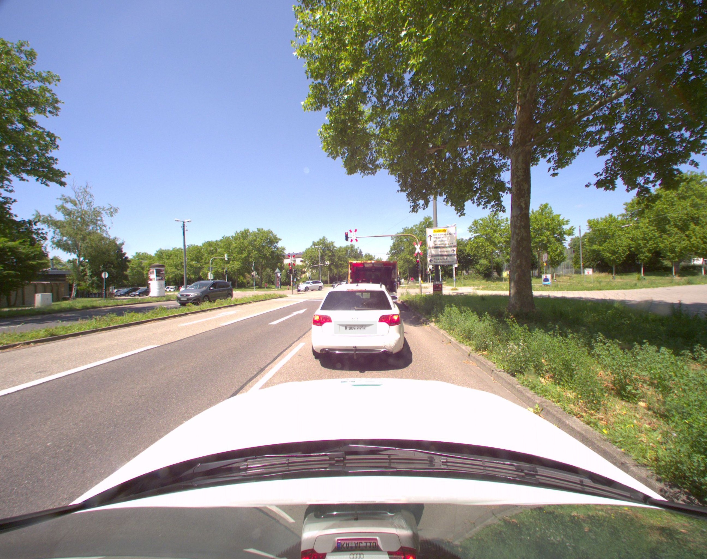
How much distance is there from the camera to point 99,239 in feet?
99.6

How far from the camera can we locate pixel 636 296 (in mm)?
14791

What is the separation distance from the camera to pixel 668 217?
40.0 metres

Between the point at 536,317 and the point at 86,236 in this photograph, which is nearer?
the point at 536,317

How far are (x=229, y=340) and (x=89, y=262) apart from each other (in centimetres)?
3880

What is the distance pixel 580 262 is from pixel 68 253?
86007 millimetres

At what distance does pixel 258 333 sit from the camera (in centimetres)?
768

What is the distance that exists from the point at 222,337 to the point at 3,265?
91.5 feet

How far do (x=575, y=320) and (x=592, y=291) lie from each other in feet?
50.4

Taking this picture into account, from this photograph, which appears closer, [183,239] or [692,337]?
[692,337]

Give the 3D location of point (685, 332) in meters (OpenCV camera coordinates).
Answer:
(6.66, 1.10, 5.38)

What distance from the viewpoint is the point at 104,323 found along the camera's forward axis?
29.8 ft

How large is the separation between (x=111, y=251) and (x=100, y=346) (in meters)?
34.7

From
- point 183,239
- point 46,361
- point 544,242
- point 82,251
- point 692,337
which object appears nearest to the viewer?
point 692,337

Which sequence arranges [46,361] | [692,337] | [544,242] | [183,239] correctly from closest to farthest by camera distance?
[692,337], [46,361], [183,239], [544,242]

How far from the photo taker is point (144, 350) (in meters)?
5.95

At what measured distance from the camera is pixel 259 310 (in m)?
13.8

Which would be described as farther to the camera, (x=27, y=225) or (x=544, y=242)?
(x=544, y=242)

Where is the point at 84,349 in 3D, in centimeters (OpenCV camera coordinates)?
(-640, 165, 618)

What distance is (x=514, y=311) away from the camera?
25.4ft

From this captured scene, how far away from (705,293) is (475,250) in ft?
134

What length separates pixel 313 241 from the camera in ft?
259

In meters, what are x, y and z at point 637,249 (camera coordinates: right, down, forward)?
(30.79, -3.13, 29.21)
